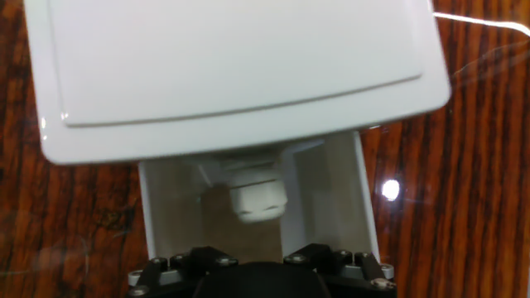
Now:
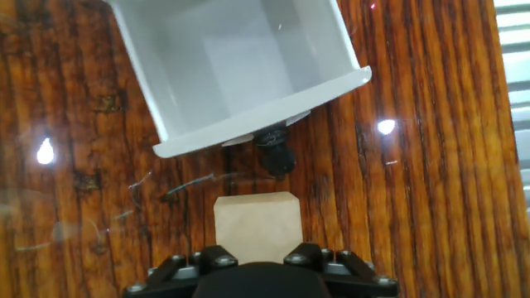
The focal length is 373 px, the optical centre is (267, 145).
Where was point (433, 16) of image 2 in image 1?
[466, 212]
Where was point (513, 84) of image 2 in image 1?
out of view
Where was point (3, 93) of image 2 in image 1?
[10, 182]
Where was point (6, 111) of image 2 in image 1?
[8, 201]
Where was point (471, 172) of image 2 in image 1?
out of view
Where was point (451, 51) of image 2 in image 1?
[476, 253]
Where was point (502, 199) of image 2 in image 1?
out of view
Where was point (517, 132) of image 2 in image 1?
out of view
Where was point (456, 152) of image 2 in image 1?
out of view
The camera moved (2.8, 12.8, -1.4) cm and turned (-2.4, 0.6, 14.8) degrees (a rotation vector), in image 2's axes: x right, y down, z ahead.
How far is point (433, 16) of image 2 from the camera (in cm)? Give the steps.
In image 1: (466, 212)
Lens distortion: small
Without the rotation = (466, 212) rotated by (2.4, -0.6, -14.8) degrees = (469, 144)
Shift in y = 144 - 16 = 128 px
Pixels from centre = 144 - 145 = -1 px
Depth = (focal length × move down - pixels from centre × move ahead) / shift = (373 × 12.8 - (-1) × (-1.4)) / 128 = (4774.4 - 1.4) / 128 = 4773 / 128 = 37.3 cm
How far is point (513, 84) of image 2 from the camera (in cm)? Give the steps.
In image 1: out of view, so can't triangulate
Estimated depth ≈ 37.9 cm
